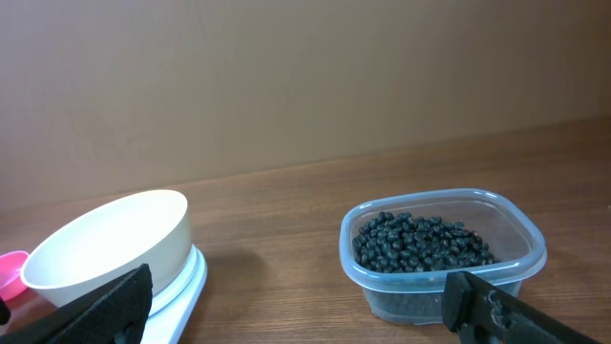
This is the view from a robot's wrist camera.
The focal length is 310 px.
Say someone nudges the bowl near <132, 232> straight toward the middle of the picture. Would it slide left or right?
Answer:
Right
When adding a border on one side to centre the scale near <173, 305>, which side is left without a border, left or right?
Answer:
Right
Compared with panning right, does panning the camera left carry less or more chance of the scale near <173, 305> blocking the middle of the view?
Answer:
More
